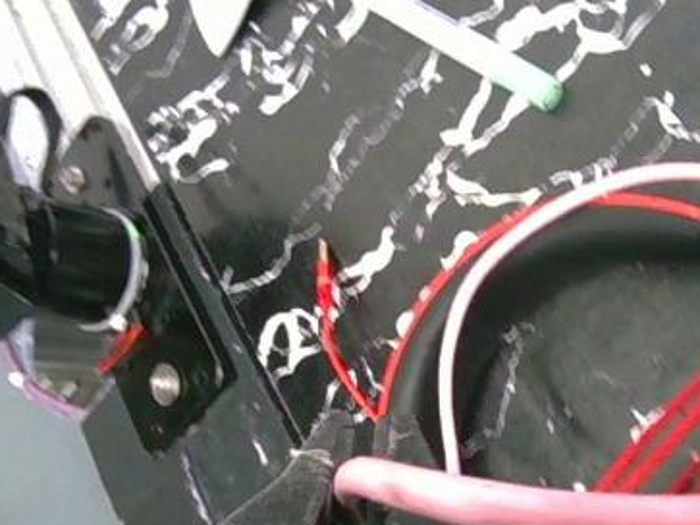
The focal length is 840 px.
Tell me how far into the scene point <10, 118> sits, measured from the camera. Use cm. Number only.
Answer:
56.5
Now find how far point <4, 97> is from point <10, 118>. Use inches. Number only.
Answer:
0.7
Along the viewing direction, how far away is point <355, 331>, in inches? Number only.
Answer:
14.3
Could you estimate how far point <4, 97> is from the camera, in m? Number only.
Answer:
0.574
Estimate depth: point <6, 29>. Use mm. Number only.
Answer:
598
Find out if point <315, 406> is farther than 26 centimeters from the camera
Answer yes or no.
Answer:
Yes
